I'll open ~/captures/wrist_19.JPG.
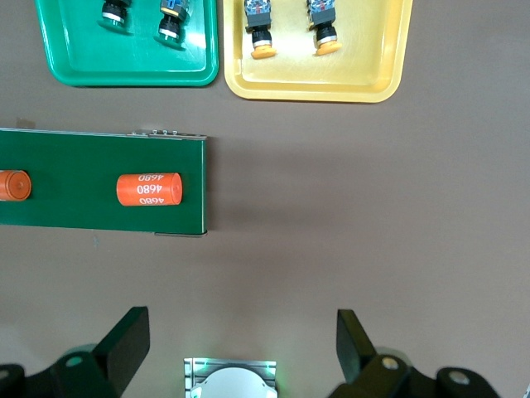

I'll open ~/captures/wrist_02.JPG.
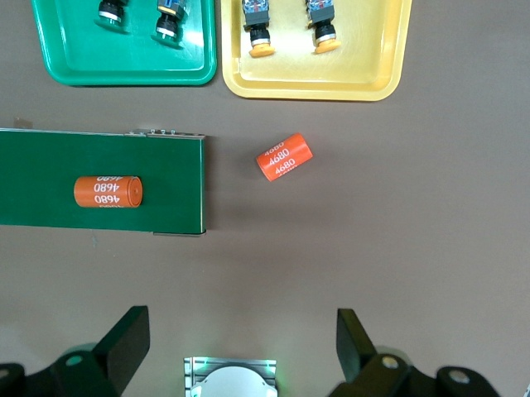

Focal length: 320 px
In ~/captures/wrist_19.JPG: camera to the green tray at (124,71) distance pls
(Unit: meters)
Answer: 0.50
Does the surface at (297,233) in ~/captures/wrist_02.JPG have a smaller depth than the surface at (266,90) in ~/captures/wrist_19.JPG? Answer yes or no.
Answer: no
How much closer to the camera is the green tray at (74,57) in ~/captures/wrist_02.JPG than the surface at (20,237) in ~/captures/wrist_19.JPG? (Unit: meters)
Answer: 0.10
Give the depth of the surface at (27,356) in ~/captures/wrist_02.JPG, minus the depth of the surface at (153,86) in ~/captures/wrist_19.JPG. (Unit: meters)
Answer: 0.17
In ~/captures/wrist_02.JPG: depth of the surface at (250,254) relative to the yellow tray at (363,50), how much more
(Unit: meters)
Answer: 0.11
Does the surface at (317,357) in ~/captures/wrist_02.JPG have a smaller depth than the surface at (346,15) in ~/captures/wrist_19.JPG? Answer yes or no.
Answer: no
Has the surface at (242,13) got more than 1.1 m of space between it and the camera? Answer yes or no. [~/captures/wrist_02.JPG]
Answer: no
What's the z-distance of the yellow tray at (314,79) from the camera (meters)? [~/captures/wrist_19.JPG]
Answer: 0.50
